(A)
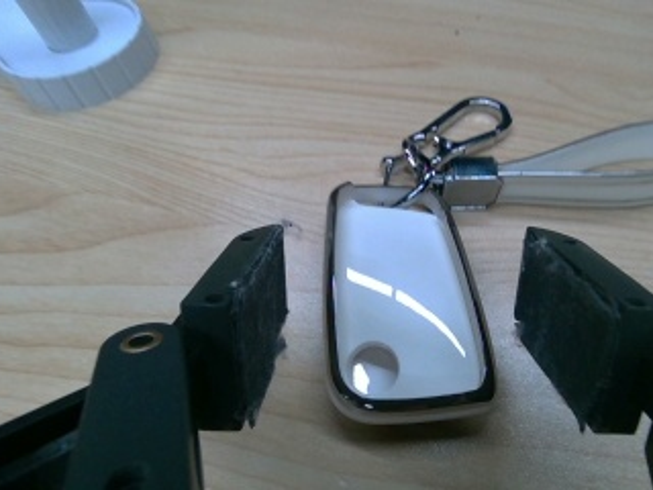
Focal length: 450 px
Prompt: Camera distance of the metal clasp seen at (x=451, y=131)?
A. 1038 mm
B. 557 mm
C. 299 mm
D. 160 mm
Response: D

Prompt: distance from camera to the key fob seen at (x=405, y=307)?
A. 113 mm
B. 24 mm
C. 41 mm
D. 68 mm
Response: A

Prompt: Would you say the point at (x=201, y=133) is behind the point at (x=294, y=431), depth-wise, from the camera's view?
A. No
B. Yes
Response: B

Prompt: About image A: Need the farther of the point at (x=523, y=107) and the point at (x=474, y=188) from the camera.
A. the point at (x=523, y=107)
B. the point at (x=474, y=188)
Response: A

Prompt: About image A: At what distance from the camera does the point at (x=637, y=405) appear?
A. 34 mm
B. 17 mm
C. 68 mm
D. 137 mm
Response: C

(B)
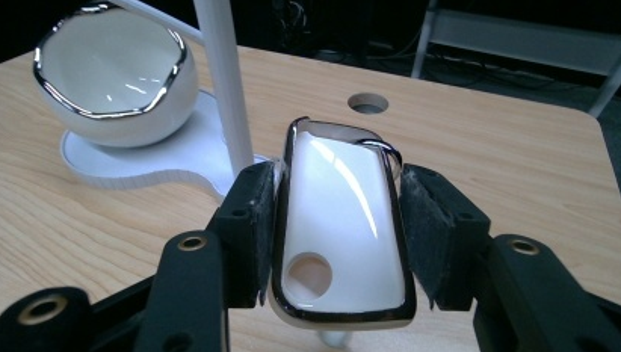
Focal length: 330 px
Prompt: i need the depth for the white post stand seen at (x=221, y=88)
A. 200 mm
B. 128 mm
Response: A

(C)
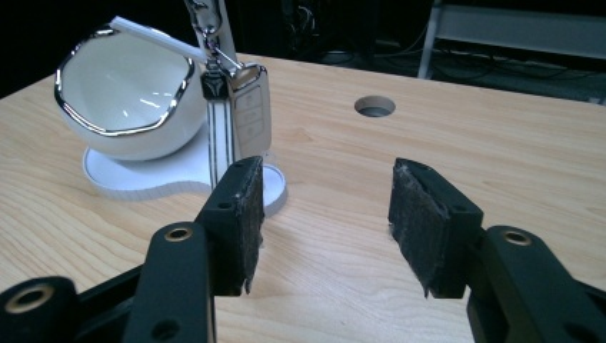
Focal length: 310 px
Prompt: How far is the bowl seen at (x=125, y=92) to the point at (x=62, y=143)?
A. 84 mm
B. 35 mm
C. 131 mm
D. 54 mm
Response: C

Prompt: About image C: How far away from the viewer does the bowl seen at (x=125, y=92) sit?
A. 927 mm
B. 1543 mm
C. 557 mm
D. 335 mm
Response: D

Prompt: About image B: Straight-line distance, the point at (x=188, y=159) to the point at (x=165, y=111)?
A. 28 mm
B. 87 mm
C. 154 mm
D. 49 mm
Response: D

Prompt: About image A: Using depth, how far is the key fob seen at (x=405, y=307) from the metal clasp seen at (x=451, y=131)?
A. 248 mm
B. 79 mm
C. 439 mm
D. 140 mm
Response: B

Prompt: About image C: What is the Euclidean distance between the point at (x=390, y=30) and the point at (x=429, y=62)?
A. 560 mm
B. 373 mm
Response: A

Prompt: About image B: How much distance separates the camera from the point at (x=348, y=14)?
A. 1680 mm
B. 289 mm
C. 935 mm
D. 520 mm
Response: A

